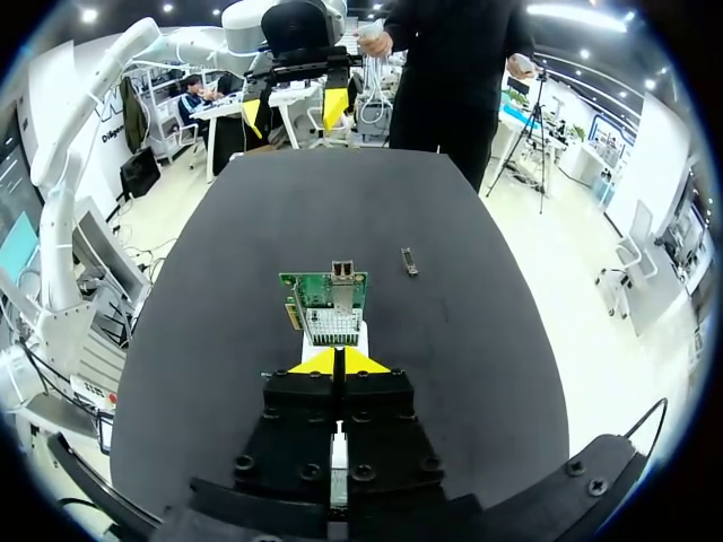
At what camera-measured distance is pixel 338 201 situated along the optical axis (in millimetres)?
468

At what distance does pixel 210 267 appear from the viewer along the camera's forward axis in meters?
0.36

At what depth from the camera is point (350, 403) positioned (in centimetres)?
8.2

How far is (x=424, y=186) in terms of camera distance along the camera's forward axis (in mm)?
506

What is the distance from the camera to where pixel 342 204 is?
0.46 meters

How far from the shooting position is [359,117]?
214.3 centimetres

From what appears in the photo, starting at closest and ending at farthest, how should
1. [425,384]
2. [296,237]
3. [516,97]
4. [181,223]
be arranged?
[425,384] < [296,237] < [181,223] < [516,97]

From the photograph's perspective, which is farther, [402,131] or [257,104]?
[402,131]

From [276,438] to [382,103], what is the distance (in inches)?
102.03

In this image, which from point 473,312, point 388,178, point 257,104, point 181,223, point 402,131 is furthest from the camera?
point 181,223

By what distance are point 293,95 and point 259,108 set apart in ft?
6.28

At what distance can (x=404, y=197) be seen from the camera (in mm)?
477

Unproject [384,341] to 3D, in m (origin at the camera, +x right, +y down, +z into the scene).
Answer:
(0.045, 0.097, 0.284)

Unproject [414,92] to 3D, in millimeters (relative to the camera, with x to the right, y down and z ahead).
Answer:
(232, -608, 661)

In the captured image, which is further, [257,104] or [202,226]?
[202,226]

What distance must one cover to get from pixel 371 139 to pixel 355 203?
225.6 centimetres

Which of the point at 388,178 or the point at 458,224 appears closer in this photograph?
the point at 458,224

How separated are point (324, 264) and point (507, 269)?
12.39 inches

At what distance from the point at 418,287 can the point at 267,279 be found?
22.4 cm

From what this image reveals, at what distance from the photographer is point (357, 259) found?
371mm

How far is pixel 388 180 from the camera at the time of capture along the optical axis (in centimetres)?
52.0

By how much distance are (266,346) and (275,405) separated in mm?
218

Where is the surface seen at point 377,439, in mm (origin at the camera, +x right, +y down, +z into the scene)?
(10, 59, 64)
